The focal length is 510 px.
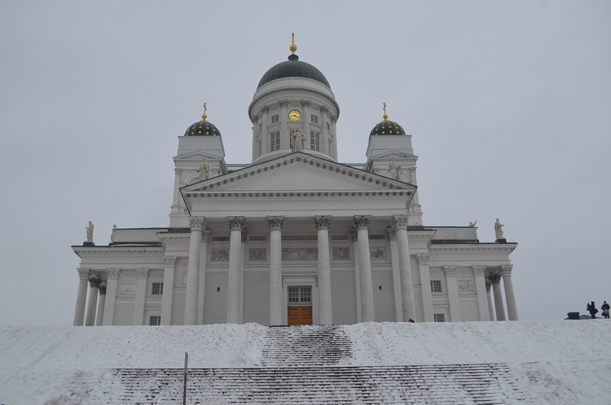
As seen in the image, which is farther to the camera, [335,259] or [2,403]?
[335,259]

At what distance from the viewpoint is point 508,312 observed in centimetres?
3953

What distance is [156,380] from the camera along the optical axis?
55.1ft

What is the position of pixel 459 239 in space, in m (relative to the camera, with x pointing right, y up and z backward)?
(12.70, -3.05, -42.28)

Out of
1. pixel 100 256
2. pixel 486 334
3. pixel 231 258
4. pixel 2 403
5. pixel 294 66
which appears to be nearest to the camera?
pixel 2 403

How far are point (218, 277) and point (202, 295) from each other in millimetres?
1553

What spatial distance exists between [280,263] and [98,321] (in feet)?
65.3

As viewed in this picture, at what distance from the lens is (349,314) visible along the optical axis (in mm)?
31438

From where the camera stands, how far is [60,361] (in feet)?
60.4

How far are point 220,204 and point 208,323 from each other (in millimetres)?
7093

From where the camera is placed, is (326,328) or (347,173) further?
(347,173)

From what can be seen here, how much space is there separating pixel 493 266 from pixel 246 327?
26042 mm

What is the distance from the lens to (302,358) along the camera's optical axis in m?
18.8

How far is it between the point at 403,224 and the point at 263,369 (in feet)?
50.3

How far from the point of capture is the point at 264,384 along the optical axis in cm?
1661

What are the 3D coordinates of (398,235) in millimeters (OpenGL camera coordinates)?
(5497, -1939, -30156)

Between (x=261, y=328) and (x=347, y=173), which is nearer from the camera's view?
(x=261, y=328)

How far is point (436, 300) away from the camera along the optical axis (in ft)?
128

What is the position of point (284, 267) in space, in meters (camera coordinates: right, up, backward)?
(-1.31, -4.09, -32.28)

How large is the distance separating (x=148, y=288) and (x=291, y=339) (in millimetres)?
21857

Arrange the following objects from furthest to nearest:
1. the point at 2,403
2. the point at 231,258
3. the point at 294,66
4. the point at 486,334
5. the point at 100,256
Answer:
the point at 294,66
the point at 100,256
the point at 231,258
the point at 486,334
the point at 2,403

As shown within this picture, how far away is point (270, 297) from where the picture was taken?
28.4 meters

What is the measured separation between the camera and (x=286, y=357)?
1881 centimetres
